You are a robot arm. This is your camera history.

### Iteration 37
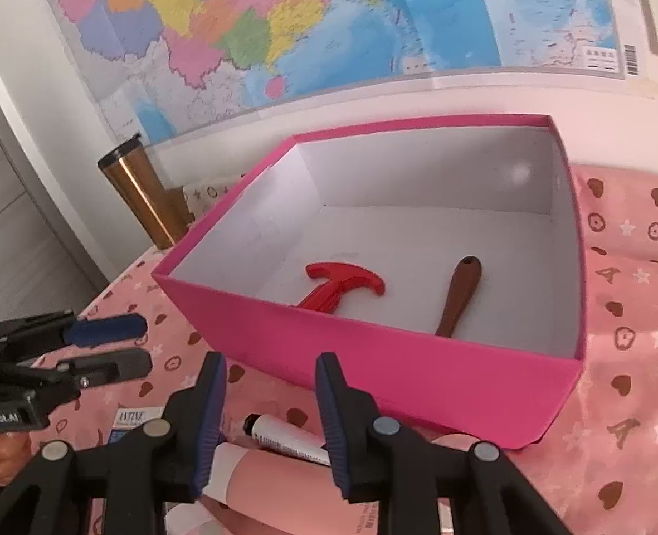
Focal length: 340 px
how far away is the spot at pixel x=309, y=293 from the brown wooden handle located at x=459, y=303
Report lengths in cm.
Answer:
approximately 14.6 centimeters
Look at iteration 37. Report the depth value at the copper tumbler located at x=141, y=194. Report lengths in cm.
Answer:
approximately 48.5 centimeters
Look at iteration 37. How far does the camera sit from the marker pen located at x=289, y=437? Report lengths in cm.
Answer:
approximately 19.8 centimeters

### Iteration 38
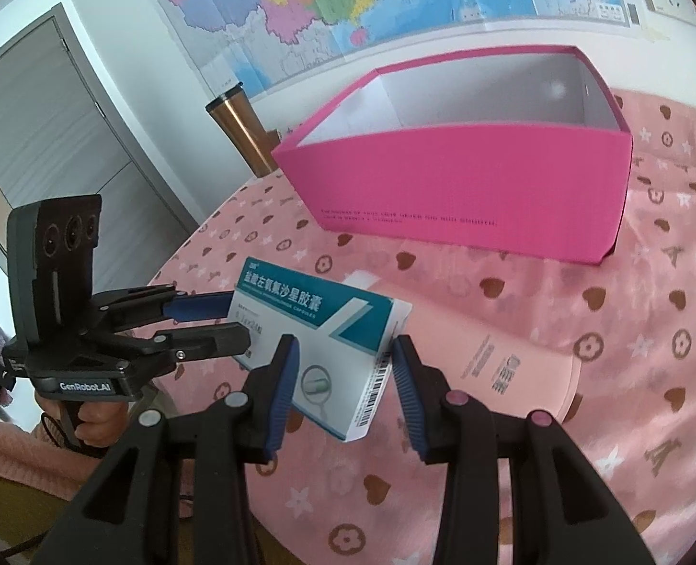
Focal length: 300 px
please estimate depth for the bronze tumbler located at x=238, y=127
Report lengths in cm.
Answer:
approximately 47.6 centimeters
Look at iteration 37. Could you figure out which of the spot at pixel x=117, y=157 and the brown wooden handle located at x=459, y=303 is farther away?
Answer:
the spot at pixel x=117, y=157
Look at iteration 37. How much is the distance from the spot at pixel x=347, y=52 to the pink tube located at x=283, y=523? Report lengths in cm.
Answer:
approximately 41.5 centimeters

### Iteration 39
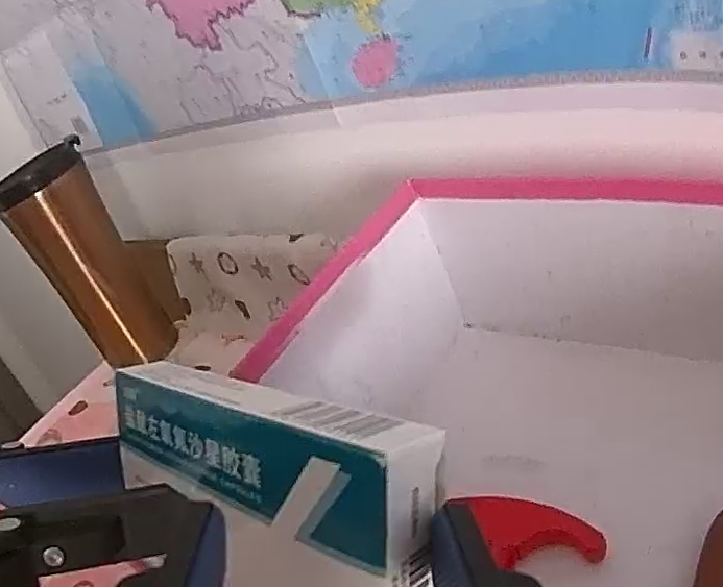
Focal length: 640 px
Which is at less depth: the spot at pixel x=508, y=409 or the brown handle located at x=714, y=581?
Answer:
the brown handle located at x=714, y=581
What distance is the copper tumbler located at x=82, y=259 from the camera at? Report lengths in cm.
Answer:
approximately 46.7 centimeters
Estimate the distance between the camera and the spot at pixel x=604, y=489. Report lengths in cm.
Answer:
approximately 26.8 centimeters
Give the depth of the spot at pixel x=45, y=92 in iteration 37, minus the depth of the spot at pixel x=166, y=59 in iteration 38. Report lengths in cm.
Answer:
10.3 centimeters
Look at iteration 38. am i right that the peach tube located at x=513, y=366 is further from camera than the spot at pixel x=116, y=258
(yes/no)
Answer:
no
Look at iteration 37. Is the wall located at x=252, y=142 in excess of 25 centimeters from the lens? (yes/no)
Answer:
yes
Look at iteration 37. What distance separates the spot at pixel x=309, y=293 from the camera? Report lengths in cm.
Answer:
approximately 33.3 centimeters
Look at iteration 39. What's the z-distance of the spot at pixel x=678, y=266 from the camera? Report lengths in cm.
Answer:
approximately 28.0 centimeters
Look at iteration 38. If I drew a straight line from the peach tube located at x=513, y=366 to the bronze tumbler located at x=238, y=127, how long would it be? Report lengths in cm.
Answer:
approximately 56.5 centimeters
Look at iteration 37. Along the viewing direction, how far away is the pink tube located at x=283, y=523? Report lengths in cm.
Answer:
approximately 15.3 centimeters
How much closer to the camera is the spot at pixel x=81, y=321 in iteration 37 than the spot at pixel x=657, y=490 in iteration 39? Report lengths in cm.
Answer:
7.3 centimeters
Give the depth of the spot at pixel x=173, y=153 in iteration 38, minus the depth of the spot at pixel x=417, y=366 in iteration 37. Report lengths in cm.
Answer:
93.2 centimeters
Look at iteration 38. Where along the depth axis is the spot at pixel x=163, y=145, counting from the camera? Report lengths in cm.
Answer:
approximately 107.0 centimeters
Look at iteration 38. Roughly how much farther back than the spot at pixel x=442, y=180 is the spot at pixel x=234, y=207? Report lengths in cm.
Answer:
approximately 30.7 centimeters
